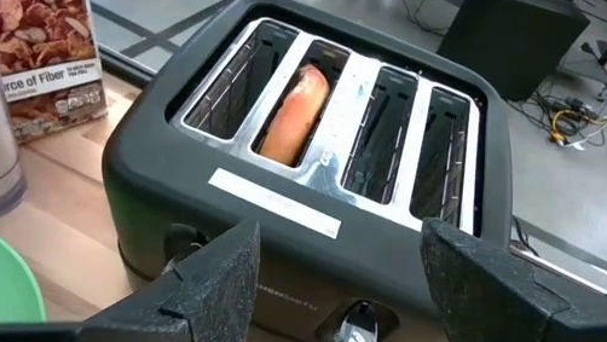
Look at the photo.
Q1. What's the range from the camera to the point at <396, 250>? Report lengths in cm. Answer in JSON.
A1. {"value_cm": 20.4}

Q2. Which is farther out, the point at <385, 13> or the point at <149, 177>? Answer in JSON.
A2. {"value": "point at <385, 13>"}

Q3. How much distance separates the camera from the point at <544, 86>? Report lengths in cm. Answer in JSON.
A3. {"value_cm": 245.5}

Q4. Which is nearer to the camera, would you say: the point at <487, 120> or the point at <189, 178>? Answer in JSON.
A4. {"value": "point at <189, 178>"}

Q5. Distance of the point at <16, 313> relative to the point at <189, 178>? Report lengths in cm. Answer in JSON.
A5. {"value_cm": 18.0}

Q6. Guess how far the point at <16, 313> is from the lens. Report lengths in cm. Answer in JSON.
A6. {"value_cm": 27.4}

